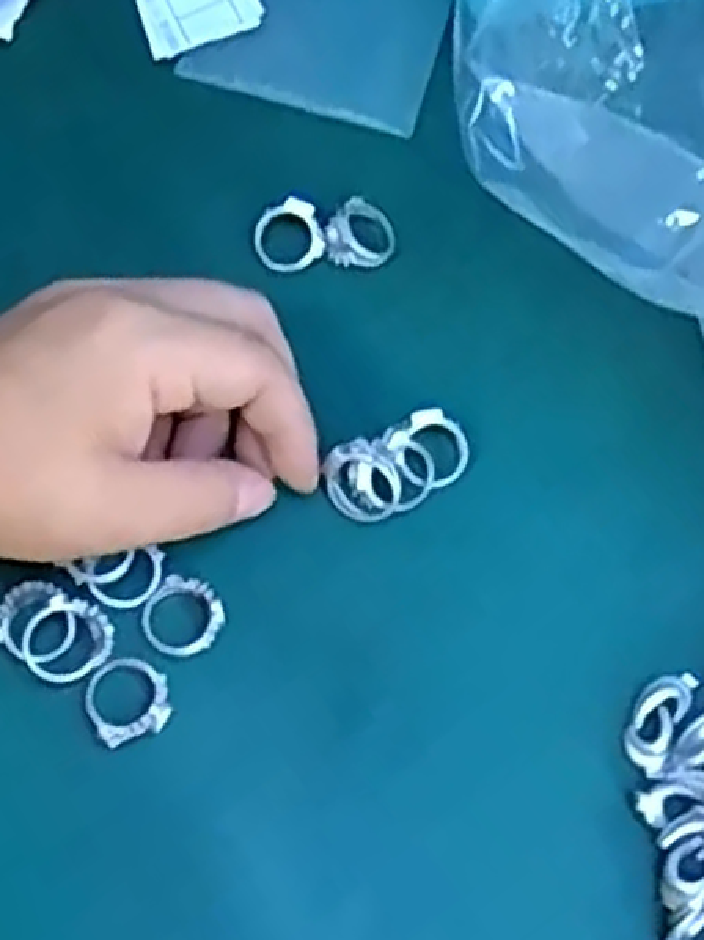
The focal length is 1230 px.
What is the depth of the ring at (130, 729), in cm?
33.2
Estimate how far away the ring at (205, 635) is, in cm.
33.9
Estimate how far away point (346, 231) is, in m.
0.379
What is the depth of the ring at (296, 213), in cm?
37.9
